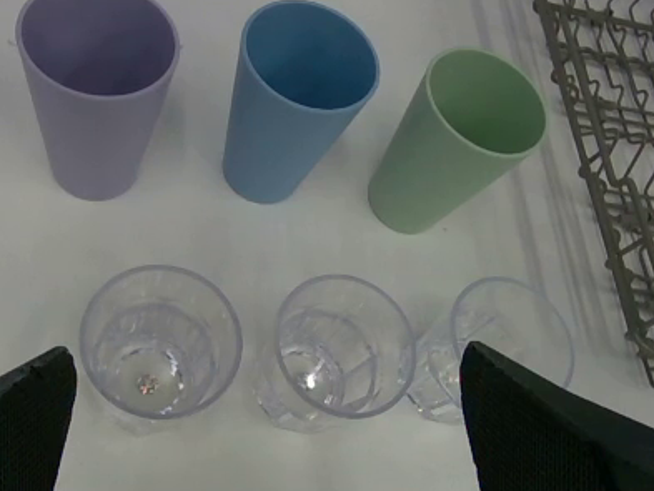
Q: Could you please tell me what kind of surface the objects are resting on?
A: They are resting on a plain, whitish flat surface.
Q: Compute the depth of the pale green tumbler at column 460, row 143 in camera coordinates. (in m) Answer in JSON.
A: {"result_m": 0.406}
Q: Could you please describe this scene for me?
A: Three opaque cups in lavender, blue and pale green stand in a row, with three clear cups in a row nearer the camera. Part of a metal wire rack or basket shows at the right edge. Two dark gripper fingers reach in from the lower left and lower right.
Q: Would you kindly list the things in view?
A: Coloured cups, clear cups, a wire rack or basket, gripper fingers
